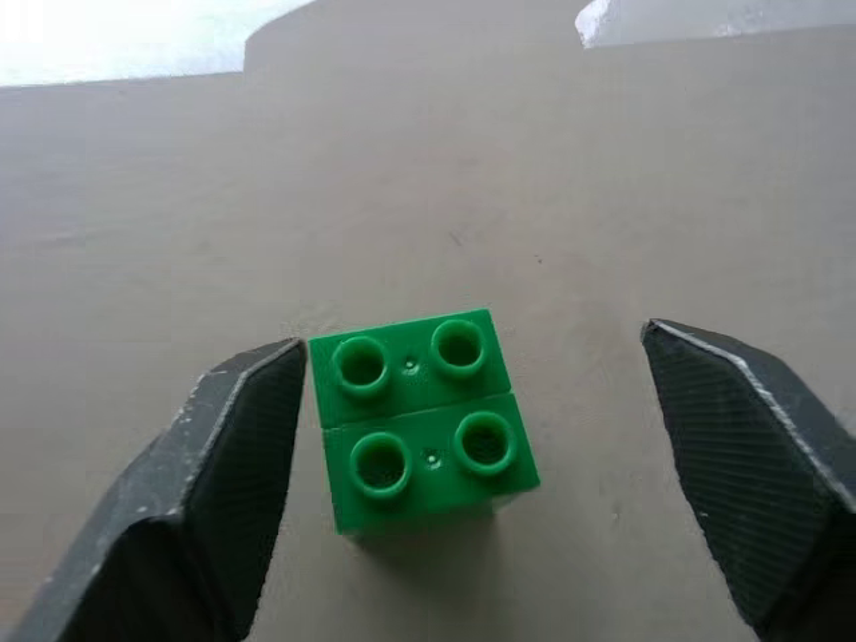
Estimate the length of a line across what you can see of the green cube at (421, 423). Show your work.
True size ≈ 3.5 cm
Edge pixels: (324, 441), (517, 407)
Size in the image = sqrt((517 - 324)^2 + (441 - 407)^2) = 196 px
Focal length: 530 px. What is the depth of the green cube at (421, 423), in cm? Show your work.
Distance from the camera = focal length * true size / size in the image = 530 * 3.5 / 196 = 9.5 cm
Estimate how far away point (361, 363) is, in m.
0.10
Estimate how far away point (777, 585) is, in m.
0.06
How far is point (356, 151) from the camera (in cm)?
17.2
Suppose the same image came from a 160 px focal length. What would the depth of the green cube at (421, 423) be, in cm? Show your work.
Distance from the camera = focal length * true size / size in the image = 160 * 3.5 / 196 = 2.9 cm
